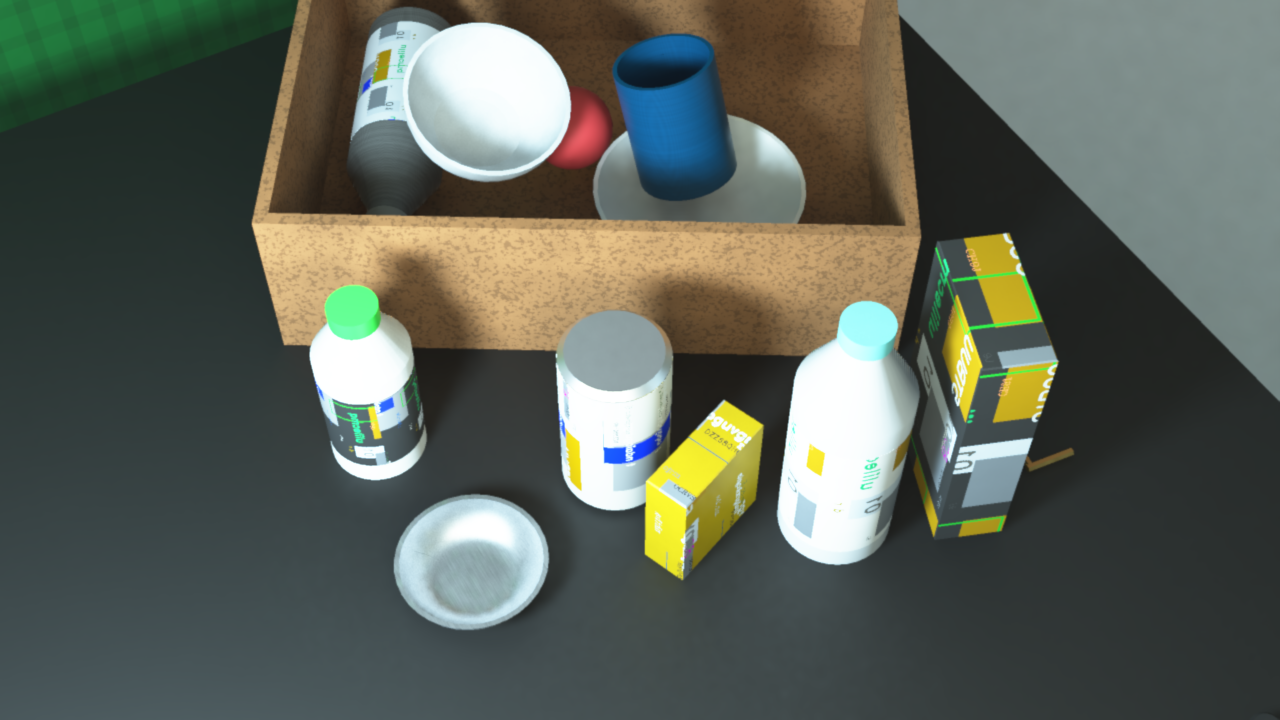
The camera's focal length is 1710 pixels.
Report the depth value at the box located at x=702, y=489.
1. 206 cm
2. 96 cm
2.
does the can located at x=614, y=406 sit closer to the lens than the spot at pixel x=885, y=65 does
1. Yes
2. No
1.
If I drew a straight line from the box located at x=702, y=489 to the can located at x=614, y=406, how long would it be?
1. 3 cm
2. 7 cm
2.
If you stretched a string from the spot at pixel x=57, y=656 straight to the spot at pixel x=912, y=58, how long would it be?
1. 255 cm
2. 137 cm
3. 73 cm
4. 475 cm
3.
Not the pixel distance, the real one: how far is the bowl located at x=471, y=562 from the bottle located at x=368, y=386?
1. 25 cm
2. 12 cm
2.
